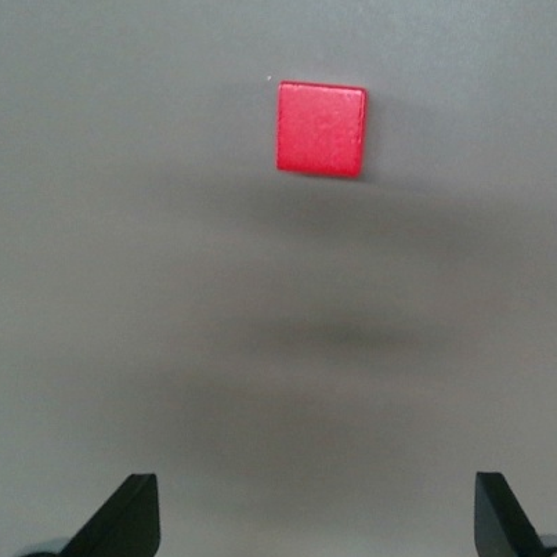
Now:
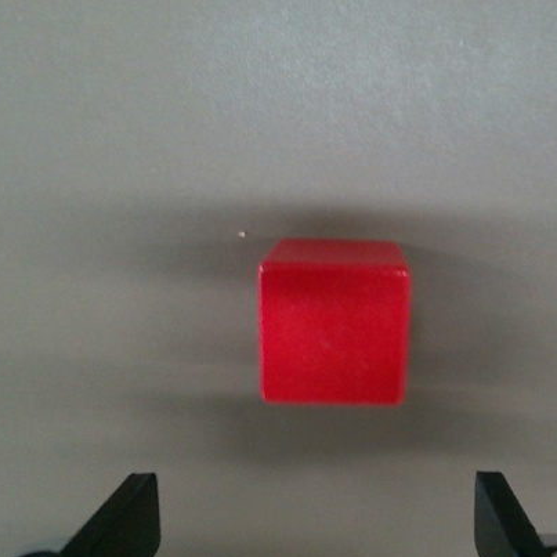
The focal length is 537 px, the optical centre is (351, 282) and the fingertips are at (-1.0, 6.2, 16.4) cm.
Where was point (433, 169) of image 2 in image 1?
[392, 40]
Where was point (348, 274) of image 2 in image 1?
[331, 91]
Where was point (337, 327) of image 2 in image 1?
[322, 124]
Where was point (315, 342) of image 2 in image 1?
[309, 132]
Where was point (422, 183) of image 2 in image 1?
[385, 49]
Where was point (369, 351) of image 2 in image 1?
[340, 140]
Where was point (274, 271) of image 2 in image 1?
[287, 87]
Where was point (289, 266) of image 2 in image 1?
[297, 84]
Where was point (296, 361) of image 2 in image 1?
[297, 143]
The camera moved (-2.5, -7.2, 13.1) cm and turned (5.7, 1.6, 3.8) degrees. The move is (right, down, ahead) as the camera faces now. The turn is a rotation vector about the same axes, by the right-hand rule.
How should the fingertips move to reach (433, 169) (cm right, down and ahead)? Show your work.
In image 1: (392, 40)
Lens distortion: small
Corrected for the turn = (392, 40) rotated by (-5.7, -1.6, -3.8) degrees = (362, 100)
Disparity in x = 362 - 433 = -71 px
Pixels from centre = 362 - 351 = 11 px
Depth = (focal length × move right - pixels from centre × move ahead) / disparity = (537 × (-2.5) - 11 × 13.1) / (-71) = (-1342.5 - 144.1) / (-71) = -1486.6 / (-71) = 20.9 cm
Right of the camera = (x - centre x) × depth / focal length = (433 - 351) × 20.9 / 537 = 3.2 cm
Down from the camera = (y - centre y) × depth / focal length = (169 - 282) × 20.9 / 537 = -4.4 cm
Offset = (right, down, depth) - fingertips = (3.2, -4.4, 20.9) - (-1.0, 6.2, 16.4) = (4.2, -10.6, 4.5) cm
If I closed now, would that point be between the fingertips? no
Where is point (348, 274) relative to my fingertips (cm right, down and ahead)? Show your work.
In image 1: (331, 91)
Lens distortion: small
Corrected for the turn = (331, 91) rotated by (-5.7, -1.6, -3.8) degrees = (306, 151)
Disparity in y = 151 - 274 = -123 px
Pixels from centre = 151 - 282 = -131 px
Depth = (focal length × move down - pixels from centre × move ahead) / disparity = (537 × (-7.2) - (-131) × 13.1) / (-123) = (-3866.4 - (-1716.1)) / (-123) = -2150.3 / (-123) = 17.5 cm
Right of the camera = (x - centre x) × depth / focal length = (348 - 351) × 17.5 / 537 = -0.1 cm
Down from the camera = (y - centre y) × depth / focal length = (274 - 282) × 17.5 / 537 = -0.3 cm
Offset = (right, down, depth) - fingertips = (-0.1, -0.3, 17.5) - (-1.0, 6.2, 16.4) = (0.9, -6.5, 1.1) cm
If I closed now, would that point be between the fingertips? no
